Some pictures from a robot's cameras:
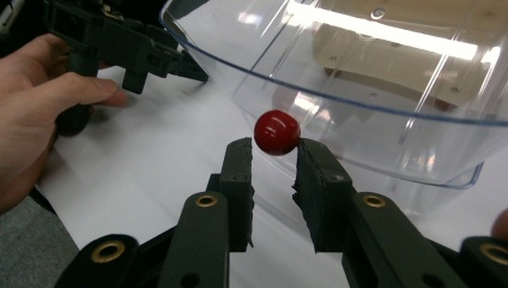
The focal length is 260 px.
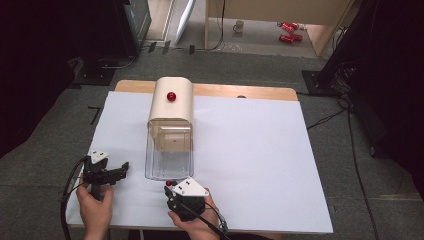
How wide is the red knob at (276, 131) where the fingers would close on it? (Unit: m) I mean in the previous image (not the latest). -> 0.019
